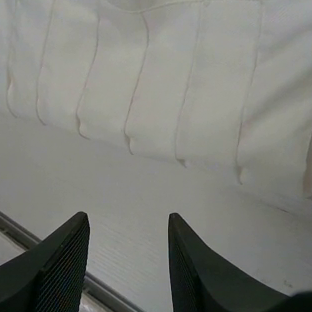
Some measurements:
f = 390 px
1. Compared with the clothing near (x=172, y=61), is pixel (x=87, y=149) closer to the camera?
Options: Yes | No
No
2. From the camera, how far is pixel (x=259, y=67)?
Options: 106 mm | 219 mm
219 mm
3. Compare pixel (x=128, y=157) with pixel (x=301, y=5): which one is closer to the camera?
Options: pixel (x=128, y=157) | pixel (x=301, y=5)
pixel (x=301, y=5)
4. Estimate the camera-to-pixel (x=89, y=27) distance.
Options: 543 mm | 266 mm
266 mm
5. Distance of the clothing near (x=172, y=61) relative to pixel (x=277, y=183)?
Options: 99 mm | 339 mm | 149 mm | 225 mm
99 mm
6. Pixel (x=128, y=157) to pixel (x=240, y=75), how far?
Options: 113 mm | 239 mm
113 mm
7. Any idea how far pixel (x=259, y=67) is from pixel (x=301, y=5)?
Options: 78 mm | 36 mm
36 mm
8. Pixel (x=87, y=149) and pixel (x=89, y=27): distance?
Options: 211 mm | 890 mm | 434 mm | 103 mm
103 mm
